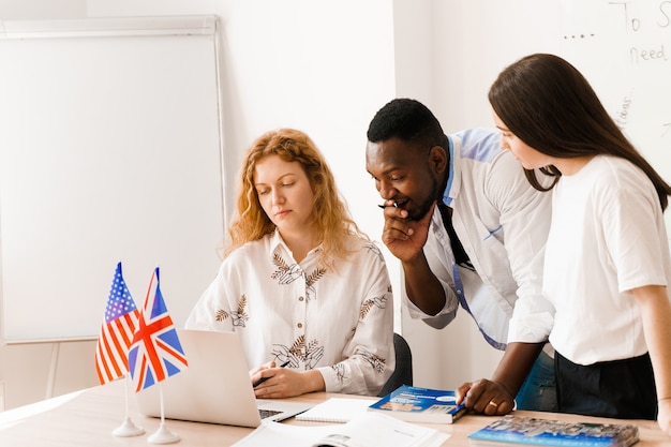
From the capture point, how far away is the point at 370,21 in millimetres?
3184

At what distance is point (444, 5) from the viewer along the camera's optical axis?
331 cm

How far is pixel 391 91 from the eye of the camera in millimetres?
3143

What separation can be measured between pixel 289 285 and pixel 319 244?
5.7 inches

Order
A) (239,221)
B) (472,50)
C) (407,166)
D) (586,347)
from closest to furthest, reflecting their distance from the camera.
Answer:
(586,347) → (407,166) → (239,221) → (472,50)

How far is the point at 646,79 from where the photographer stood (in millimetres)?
2846

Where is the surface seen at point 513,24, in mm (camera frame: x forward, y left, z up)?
(3156, -652, 728)

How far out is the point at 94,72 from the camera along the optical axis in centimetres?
334

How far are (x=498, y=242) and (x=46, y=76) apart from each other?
197 cm

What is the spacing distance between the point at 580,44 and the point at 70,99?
1.90 m

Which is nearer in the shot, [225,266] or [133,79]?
[225,266]

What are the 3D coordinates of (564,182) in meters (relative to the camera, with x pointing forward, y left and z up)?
(1.83, -0.48, 0.09)

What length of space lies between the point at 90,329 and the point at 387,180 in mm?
1658

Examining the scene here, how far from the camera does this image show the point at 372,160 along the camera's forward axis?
2154mm

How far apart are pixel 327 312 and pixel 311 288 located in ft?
0.28

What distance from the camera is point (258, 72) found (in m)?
3.47

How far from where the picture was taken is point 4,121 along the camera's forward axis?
3.29m

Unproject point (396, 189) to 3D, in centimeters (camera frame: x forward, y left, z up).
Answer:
(216, -15, 9)

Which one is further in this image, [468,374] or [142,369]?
[468,374]

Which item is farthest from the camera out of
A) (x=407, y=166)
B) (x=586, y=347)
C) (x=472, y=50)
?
(x=472, y=50)

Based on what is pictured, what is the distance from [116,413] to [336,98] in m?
1.66

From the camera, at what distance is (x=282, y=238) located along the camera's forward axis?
252 cm

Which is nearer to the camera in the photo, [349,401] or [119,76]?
[349,401]
